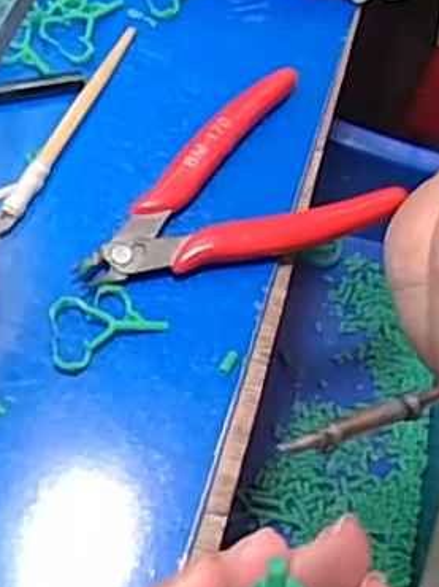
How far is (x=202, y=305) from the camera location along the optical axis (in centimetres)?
32.5

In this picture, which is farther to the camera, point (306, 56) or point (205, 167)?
point (306, 56)

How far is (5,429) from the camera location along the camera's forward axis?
294mm

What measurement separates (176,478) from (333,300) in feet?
0.703

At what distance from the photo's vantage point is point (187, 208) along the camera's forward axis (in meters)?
0.340

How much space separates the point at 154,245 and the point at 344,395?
184 mm

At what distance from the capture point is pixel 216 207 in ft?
1.127

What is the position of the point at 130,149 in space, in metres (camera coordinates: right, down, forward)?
(-0.035, -0.057, 0.353)

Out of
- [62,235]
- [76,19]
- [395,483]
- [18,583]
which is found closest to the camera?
[18,583]

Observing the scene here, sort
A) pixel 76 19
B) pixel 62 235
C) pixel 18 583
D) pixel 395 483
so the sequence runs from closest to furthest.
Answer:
pixel 18 583 → pixel 62 235 → pixel 76 19 → pixel 395 483

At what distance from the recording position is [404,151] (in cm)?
44.9

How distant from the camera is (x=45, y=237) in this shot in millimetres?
331

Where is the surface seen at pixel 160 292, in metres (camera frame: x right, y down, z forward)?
(-0.021, 0.000, 0.324)

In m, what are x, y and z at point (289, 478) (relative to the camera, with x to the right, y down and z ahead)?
(0.034, 0.091, 0.448)

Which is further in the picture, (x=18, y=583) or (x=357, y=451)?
(x=357, y=451)

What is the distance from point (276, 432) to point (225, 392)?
148mm

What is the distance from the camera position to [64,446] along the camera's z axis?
11.57 inches

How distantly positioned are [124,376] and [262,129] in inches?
4.76

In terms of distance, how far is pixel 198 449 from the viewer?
0.301 meters

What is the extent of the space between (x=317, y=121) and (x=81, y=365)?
0.147m

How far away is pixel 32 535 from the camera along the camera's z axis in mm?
281
